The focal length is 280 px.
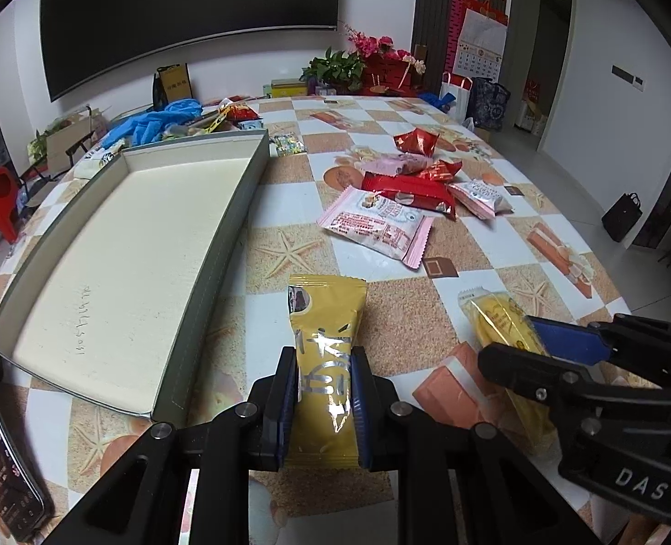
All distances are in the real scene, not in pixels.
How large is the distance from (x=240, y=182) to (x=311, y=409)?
164mm

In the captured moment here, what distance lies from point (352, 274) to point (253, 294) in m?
0.066

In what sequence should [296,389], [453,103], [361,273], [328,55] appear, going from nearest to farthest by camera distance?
[296,389], [361,273], [328,55], [453,103]

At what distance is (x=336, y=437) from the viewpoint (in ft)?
0.306

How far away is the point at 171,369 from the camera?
0.103 metres

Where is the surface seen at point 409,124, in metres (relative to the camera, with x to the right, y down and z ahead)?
(0.126, -0.248, 0.415)

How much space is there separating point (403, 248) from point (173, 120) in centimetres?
42.5

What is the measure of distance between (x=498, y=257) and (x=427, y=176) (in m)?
0.105

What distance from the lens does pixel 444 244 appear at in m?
0.214

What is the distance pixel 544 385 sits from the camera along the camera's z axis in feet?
0.263

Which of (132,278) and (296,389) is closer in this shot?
(296,389)

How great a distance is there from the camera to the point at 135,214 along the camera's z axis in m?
0.221

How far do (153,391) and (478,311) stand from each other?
175 mm

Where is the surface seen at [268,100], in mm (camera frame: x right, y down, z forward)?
(-126, -341, 472)

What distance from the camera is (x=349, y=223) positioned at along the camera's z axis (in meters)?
0.202

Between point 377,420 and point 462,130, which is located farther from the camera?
point 462,130

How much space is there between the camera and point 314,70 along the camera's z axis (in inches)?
44.69

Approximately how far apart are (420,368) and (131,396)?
6.48 inches

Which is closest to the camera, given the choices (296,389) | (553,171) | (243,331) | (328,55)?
(296,389)

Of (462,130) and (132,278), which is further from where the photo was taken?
(462,130)

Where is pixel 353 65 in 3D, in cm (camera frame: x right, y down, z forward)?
(9.9, -100.2, 109.5)

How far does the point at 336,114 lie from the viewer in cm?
41.6

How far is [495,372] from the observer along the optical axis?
0.346 ft
